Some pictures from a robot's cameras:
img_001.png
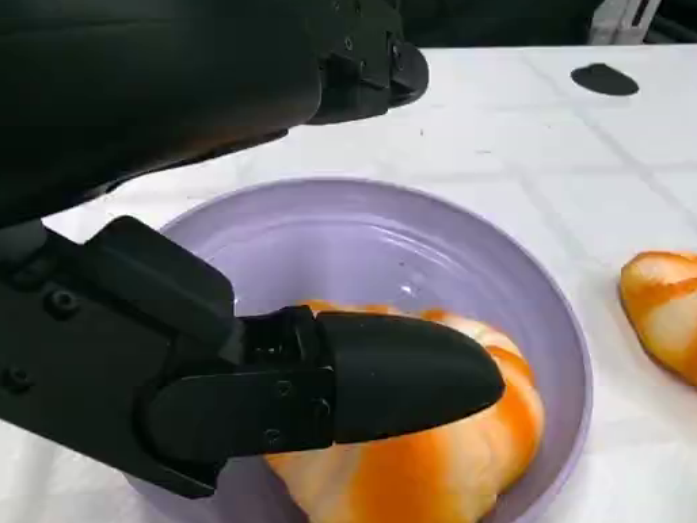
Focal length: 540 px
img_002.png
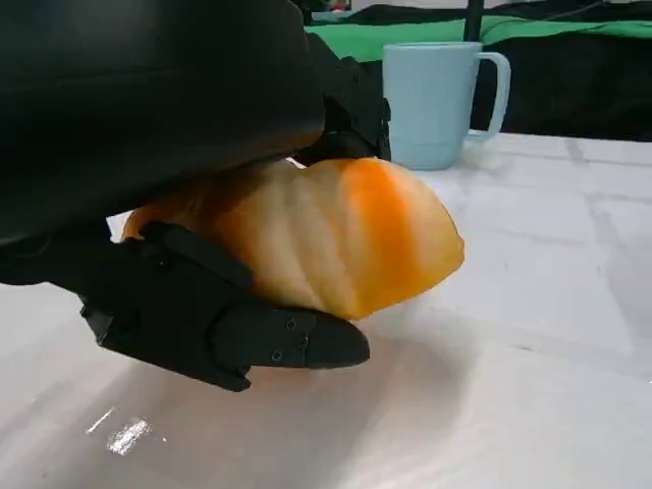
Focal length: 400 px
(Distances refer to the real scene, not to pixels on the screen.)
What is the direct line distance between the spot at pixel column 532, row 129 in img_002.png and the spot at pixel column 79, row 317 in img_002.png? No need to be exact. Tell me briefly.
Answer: Roughly 64 cm.
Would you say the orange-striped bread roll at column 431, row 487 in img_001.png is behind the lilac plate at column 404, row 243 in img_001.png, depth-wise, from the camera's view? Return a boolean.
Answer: false
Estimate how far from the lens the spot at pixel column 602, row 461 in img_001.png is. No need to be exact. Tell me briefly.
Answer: Approximately 22 cm.
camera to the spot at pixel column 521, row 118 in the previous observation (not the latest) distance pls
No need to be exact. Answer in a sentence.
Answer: That's 43 cm.
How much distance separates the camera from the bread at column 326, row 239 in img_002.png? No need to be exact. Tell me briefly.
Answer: 11 cm.
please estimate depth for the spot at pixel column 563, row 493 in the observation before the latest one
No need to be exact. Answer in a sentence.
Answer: I'd estimate 20 cm.
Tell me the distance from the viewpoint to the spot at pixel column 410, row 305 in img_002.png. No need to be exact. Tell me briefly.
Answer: Roughly 19 cm from the viewpoint.
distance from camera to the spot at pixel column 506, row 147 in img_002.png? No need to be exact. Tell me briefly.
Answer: Around 42 cm.
